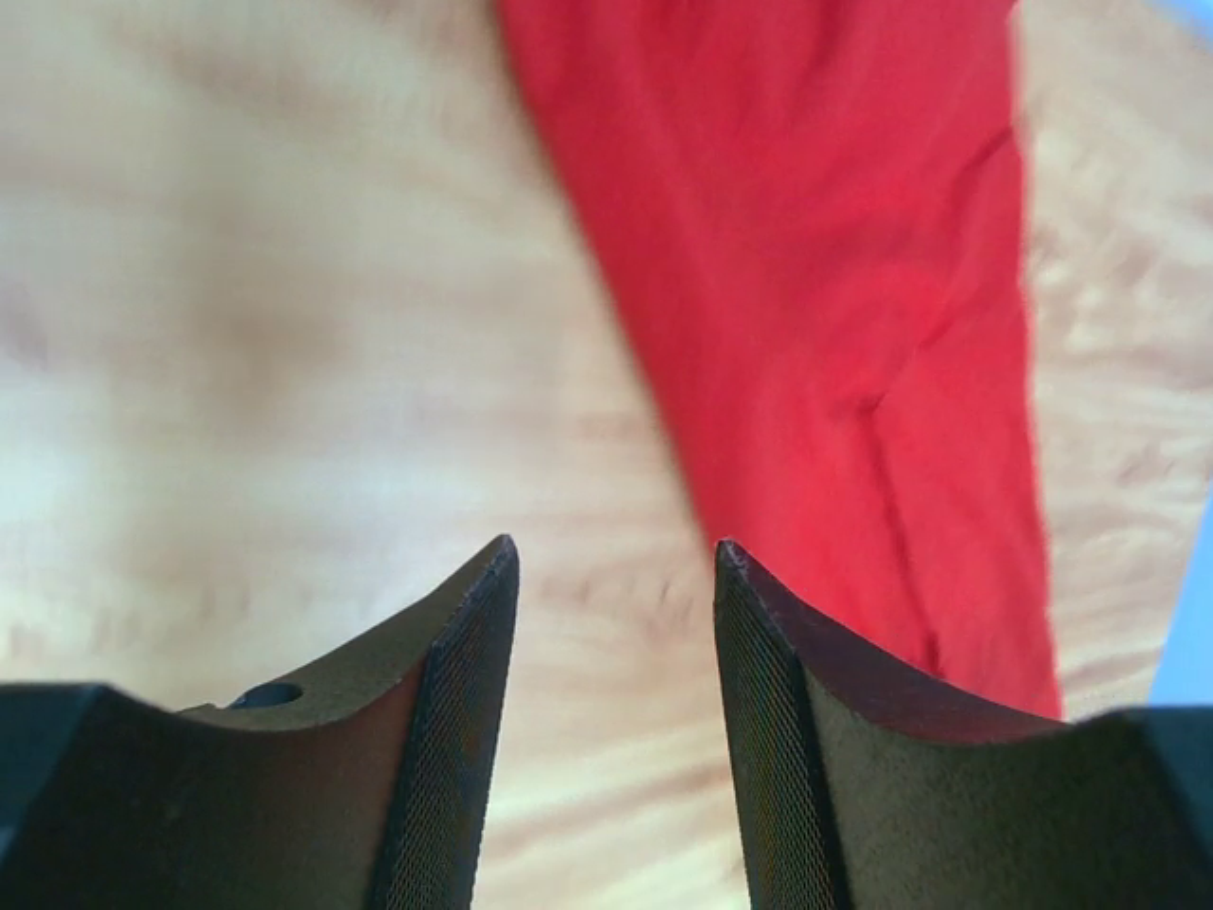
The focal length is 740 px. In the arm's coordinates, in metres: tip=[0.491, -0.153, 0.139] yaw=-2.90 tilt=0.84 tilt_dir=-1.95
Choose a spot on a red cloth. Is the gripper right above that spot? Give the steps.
Red cloth: pixel (793, 175)
Going straight down, the gripper lands at: (418, 456)
Offset right in the image ≈ 0.155 m
Offset up in the image ≈ 0.103 m
Image right, in the arm's axes = (cos(yaw), sin(yaw)) = (cos(-2.90), sin(-2.90)) = (-0.971, -0.239)
Image up, in the arm's axes = (-sin(yaw), cos(yaw)) = (0.239, -0.971)
Move = offset right × image right + offset up × image up = 0.155 × (-0.971, -0.239) + 0.103 × (0.239, -0.971) = (-0.126, -0.137) m
New position = tip + move = (0.491, -0.153) + (-0.126, -0.137) = (0.365, -0.290) m
Distance to move = √((-0.126)² + (-0.137)²) = 0.186 m
Lined up (within 0.02 m)? 0.186 ≥ 0.02, so no
